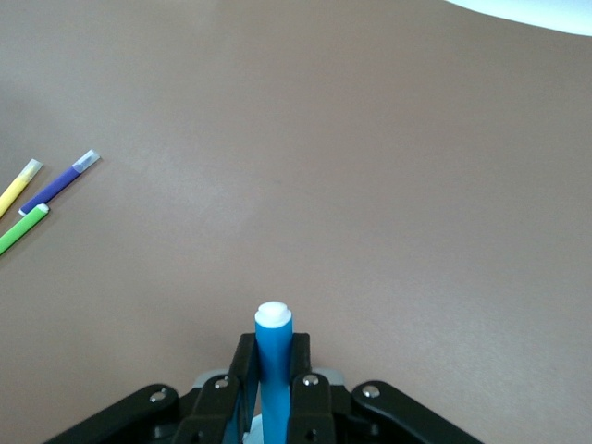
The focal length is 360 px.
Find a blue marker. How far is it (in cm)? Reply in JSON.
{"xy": [67, 178], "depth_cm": 49.4}
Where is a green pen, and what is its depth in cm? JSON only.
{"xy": [40, 212], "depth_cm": 48.2}
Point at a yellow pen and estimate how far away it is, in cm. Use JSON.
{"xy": [15, 189], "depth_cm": 51.0}
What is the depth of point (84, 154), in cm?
51.6
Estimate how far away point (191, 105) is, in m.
0.498
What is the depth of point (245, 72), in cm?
49.7
